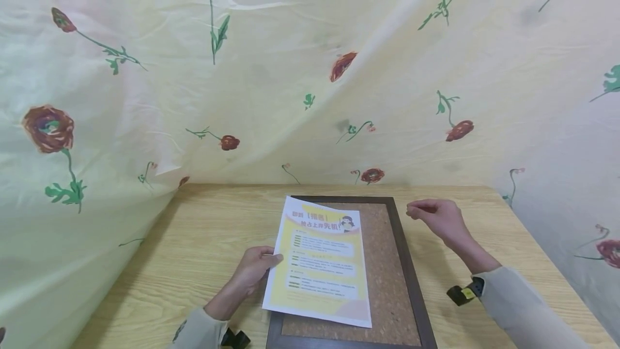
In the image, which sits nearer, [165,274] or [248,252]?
[248,252]

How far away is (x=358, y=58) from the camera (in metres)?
0.415

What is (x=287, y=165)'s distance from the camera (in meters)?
0.700

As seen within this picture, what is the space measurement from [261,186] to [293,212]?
21.6cm

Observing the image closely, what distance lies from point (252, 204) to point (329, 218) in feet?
0.818

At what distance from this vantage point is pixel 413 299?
46.0cm

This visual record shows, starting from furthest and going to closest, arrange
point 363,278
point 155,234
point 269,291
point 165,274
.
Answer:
1. point 155,234
2. point 165,274
3. point 363,278
4. point 269,291

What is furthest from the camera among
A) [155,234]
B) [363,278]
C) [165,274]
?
[155,234]

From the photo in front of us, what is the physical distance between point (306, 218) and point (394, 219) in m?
0.235

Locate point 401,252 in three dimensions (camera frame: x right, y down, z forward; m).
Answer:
(0.230, 0.200, 0.534)

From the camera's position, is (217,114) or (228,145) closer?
(217,114)

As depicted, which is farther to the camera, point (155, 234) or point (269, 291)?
point (155, 234)

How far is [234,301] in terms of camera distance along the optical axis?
399mm

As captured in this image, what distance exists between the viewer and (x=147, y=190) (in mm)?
551

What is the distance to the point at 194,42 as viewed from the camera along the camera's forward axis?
402mm

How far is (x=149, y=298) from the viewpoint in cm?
51.0

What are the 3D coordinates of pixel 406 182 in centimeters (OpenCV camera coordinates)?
(32.1, 2.9, 71.0)

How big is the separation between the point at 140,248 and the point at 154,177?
8.68 inches

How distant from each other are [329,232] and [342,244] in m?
0.047

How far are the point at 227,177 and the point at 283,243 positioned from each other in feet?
1.143

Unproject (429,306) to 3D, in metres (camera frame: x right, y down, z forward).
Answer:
(0.250, 0.288, 0.450)

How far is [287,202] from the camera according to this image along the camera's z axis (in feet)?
2.019

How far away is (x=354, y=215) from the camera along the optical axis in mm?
628
